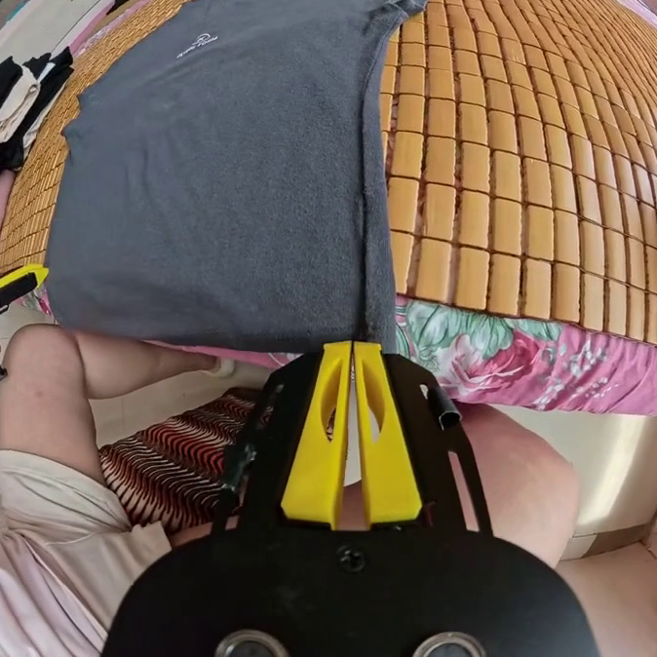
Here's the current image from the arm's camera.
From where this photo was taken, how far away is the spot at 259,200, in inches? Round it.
Approximately 7 in.

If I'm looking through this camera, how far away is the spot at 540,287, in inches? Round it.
Approximately 6 in.

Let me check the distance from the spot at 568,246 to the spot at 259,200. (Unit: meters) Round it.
Approximately 0.22 m.

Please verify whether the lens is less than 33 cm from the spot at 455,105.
Yep.

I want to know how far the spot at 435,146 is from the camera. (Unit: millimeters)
Approximately 159 mm.

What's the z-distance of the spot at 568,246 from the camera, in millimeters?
Approximately 137 mm.

